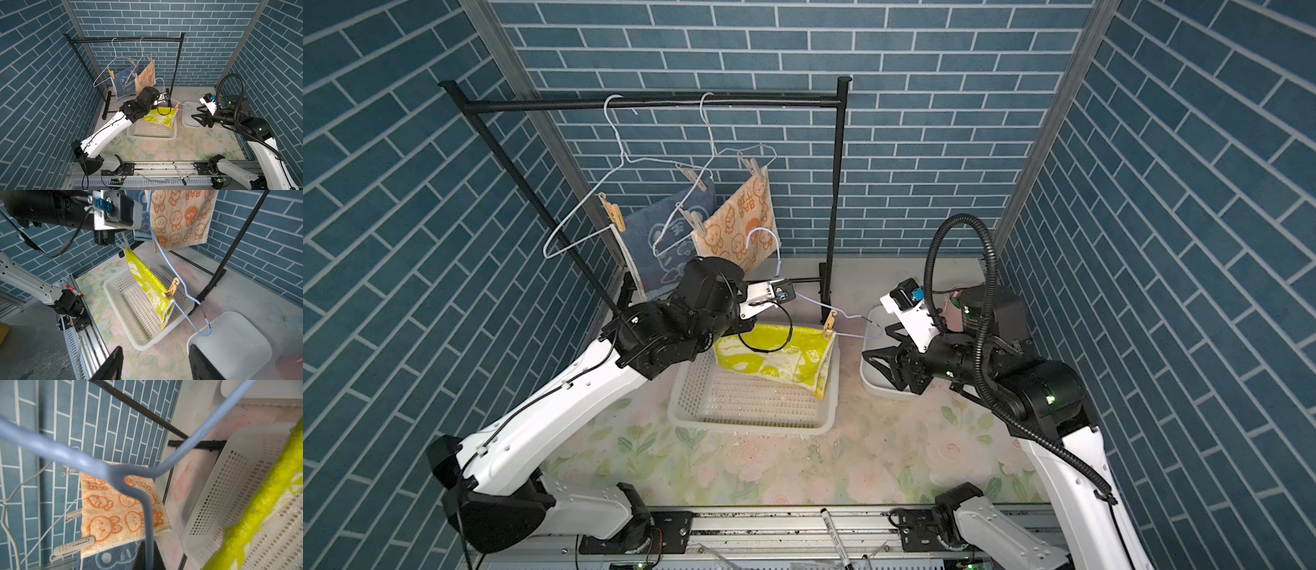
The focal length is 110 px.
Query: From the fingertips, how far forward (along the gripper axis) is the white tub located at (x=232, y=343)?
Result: Along where the gripper points, the separation between its tips and the white tub located at (x=232, y=343) is 211mm.
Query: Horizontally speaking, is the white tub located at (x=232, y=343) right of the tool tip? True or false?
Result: true
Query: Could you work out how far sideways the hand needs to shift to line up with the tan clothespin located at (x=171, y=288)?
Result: To be in line with the tan clothespin located at (x=171, y=288), the fingertips should slide 44mm to the right.
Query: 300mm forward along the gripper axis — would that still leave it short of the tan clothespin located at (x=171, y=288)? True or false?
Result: false
